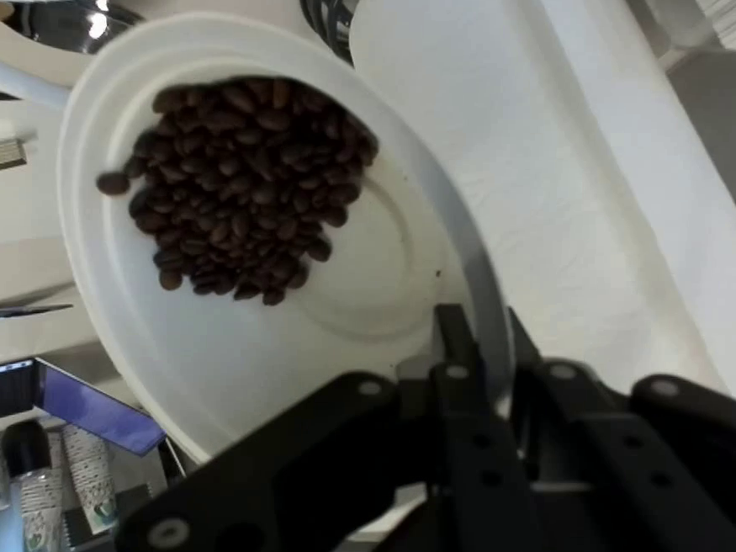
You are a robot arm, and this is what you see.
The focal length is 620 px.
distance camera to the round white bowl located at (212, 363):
0.238 m.
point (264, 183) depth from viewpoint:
0.205 m.
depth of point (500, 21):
0.273 m.
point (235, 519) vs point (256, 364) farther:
Point (256, 364).
